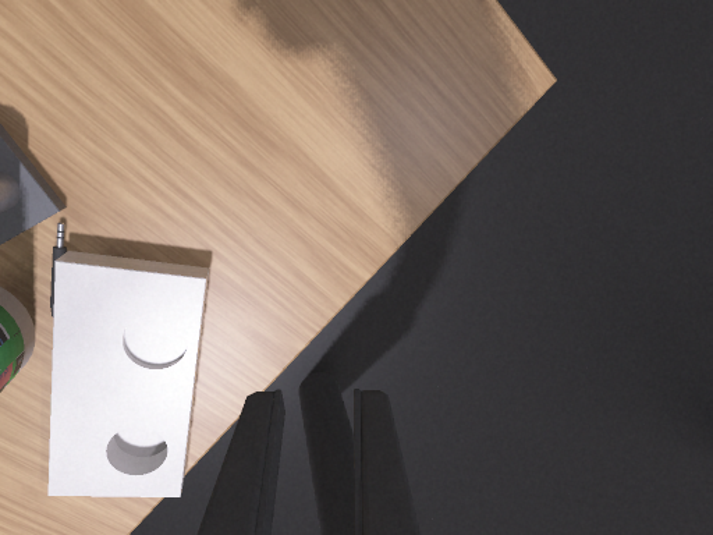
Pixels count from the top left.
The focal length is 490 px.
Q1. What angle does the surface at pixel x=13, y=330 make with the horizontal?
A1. 90 degrees

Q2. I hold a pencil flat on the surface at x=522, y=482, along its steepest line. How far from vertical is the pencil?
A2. 90 degrees

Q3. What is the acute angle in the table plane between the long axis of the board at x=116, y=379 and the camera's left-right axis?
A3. 79 degrees

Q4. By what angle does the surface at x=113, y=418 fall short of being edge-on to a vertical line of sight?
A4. 90 degrees

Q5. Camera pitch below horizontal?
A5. 69 degrees

